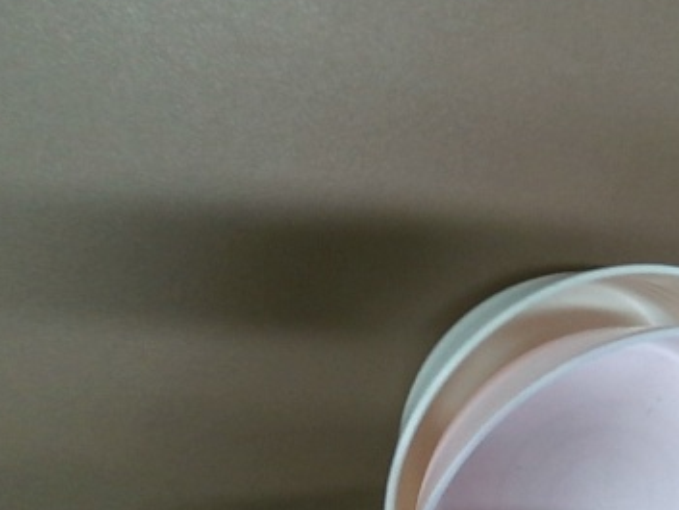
How far is the point at (587, 243) from me, looking through this camera?
20.4 cm

Tell me the distance between the camera and the point at (100, 210).
19.2 cm

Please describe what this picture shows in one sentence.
The picture shows a plain brownish-grey surface with a dark shadow across it and round, pale nested bowls partly visible in the lower right corner.

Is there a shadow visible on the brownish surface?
Yes, there is.

Could you estimate how far the point at (341, 239) is from the camera?
19.8 cm

Tell me how far into the scene the white bowl at (497, 330) sits, measured from the camera.
19.9 cm

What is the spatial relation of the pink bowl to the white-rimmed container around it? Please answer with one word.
Inside

